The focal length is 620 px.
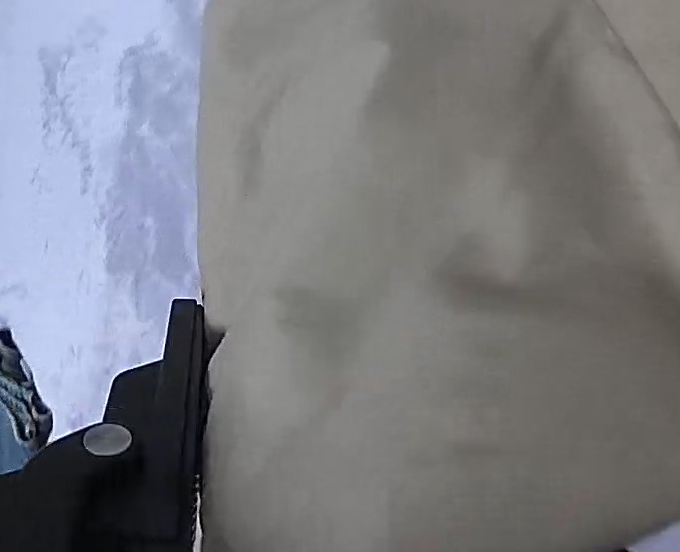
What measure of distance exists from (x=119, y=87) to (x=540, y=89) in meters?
0.364

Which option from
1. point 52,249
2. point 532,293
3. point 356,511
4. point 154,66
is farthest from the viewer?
point 52,249

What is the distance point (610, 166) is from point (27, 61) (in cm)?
76.9

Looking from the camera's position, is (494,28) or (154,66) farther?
(154,66)

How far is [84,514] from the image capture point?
0.065 m

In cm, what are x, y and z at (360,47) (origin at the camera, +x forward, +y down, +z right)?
(11.2, -4.3, 0.5)

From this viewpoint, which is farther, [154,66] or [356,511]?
[154,66]

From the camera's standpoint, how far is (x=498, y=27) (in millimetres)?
105

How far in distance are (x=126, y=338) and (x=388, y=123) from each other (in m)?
0.347

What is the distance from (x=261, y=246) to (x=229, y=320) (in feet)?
0.047

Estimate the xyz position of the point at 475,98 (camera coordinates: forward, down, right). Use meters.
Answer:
(0.103, -0.030, 0.024)

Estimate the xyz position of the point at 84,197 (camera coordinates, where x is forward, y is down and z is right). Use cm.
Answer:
(50.3, -6.5, -22.3)

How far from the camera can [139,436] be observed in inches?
3.20

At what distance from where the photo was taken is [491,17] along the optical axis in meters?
0.106

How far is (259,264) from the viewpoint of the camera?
4.25 inches

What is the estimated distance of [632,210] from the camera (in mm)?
93

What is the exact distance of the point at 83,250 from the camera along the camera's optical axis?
0.513 meters

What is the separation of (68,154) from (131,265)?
245mm

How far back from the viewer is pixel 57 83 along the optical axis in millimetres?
570

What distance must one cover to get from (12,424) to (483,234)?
73.9 cm

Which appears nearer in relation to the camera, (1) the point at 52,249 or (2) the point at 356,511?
(2) the point at 356,511

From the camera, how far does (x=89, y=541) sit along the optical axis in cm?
6.4

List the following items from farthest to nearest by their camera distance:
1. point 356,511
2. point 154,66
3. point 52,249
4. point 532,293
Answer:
1. point 52,249
2. point 154,66
3. point 532,293
4. point 356,511
